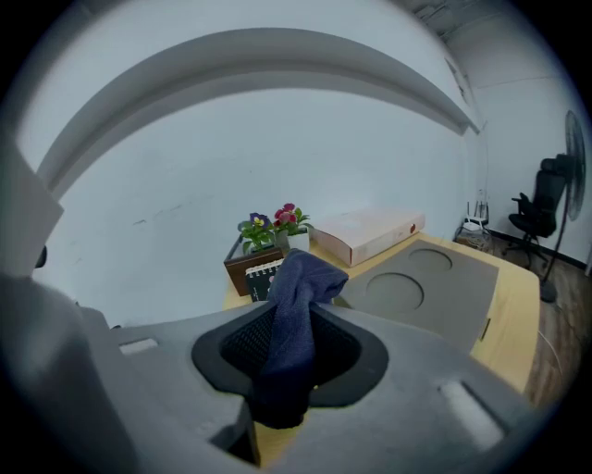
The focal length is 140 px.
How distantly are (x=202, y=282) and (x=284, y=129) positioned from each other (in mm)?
624

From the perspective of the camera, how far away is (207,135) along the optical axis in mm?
357

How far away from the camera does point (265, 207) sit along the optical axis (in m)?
0.458

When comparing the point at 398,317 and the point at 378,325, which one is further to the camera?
the point at 398,317

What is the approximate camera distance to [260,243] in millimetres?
327

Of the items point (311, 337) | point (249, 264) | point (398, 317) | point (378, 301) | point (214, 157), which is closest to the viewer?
point (311, 337)

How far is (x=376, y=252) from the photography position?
31.2 centimetres

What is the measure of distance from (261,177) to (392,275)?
0.437 m

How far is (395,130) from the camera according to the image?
51.3 centimetres

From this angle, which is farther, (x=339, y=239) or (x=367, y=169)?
(x=367, y=169)

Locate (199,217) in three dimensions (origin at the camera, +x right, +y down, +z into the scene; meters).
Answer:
(-0.309, -0.054, 0.409)

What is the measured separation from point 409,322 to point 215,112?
2.205 ft

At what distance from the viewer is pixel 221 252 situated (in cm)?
45.1

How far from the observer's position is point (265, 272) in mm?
254

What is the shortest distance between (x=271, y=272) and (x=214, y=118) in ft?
1.675

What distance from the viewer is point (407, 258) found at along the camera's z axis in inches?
8.19

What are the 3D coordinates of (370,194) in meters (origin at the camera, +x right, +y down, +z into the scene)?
(0.335, -0.167, 0.549)
